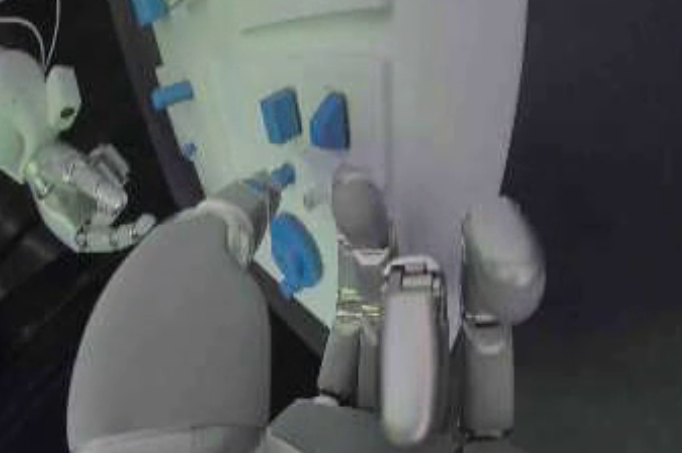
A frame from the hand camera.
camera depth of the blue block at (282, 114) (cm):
14.3
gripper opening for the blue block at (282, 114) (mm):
20
